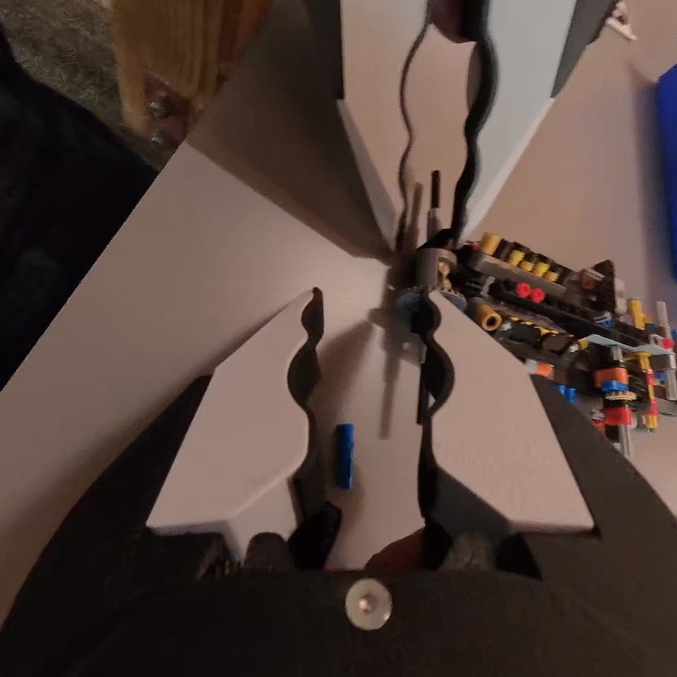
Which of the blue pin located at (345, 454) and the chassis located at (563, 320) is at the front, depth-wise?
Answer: Pretty sure it's the blue pin.
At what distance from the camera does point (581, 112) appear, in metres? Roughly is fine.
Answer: Roughly 0.26 metres.
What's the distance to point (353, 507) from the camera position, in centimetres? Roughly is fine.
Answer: Roughly 15 centimetres from the viewpoint.
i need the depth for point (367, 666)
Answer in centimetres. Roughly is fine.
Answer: The camera is 4 centimetres from point (367, 666).
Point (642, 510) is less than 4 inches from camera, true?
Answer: Yes.
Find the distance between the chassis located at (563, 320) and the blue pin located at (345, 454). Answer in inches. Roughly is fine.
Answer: 5 inches
